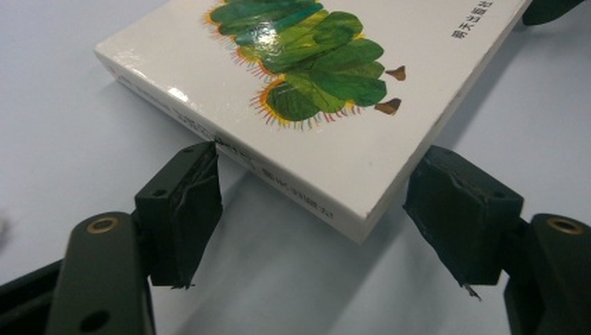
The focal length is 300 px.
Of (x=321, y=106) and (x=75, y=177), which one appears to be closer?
(x=321, y=106)

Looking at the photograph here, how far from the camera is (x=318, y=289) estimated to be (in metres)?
0.101

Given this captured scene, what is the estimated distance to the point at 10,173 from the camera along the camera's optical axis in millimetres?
114

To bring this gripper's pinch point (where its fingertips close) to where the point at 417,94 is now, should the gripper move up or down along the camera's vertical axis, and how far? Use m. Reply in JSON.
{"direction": "up", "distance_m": 0.025}

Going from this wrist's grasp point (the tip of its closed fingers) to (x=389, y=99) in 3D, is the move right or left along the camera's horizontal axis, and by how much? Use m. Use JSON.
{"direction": "right", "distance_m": 0.019}

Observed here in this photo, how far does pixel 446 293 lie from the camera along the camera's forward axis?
4.03 inches

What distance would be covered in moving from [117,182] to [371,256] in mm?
98

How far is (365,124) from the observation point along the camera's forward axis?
0.289 feet

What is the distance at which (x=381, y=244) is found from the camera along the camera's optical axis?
109 mm

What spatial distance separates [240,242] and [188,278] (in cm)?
3.3

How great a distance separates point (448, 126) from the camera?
133 millimetres

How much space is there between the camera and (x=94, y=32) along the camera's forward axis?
0.148m

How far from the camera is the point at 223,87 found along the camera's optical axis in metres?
0.098

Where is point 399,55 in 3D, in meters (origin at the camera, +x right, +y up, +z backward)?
(0.035, 0.038, -0.102)

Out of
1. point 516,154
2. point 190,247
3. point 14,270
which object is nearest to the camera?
point 190,247

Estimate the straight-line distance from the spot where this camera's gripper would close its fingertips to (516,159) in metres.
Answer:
0.085

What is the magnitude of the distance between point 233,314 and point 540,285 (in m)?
0.081

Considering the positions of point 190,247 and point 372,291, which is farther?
point 372,291

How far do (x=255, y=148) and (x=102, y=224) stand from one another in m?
0.041

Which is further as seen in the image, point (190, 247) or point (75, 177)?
point (75, 177)

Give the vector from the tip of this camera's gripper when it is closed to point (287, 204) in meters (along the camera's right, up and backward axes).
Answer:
(-0.013, -0.012, -0.002)

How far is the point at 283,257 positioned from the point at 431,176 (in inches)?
2.17

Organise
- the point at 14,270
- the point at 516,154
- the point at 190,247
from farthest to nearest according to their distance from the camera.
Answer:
the point at 516,154, the point at 14,270, the point at 190,247

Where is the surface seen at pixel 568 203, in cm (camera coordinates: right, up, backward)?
(10.8, -1.4, -11.9)

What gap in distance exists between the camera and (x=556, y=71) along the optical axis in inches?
5.92

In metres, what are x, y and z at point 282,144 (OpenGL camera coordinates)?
(-0.004, 0.007, -0.086)

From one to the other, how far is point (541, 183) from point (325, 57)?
10.2 cm
